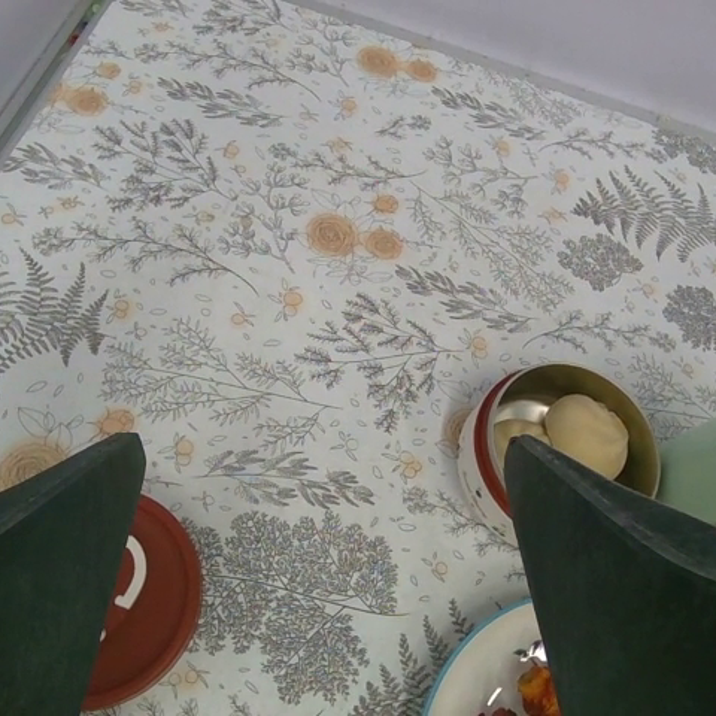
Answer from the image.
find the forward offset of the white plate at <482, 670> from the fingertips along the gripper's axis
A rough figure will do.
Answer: 0.02 m
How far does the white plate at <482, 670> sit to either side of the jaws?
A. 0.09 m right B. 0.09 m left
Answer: A. 0.09 m right
